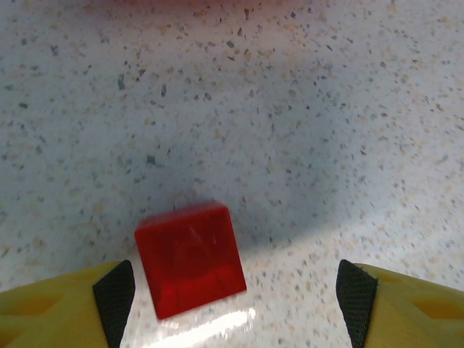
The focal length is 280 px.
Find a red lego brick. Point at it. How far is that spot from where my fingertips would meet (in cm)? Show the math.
Where the fingertips would meet: pixel (235, 277), depth ~ 9.3 cm
Red lego brick: pixel (187, 246), depth ~ 9.4 cm
Ahead = object depth - fingertip depth = 9.4 - 9.3 = 0.1 cm
Right of the fingertips ~ -1.6 cm
Down from the fingertips ~ -1.0 cm
Distance = sqrt(ahead**2 + right**2 + down**2) = sqrt(0.1**2 + (-1.6)**2 + (-1.0)**2) = 1.9 cm
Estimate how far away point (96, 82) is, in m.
0.107
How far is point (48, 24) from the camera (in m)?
0.103
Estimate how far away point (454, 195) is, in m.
0.152
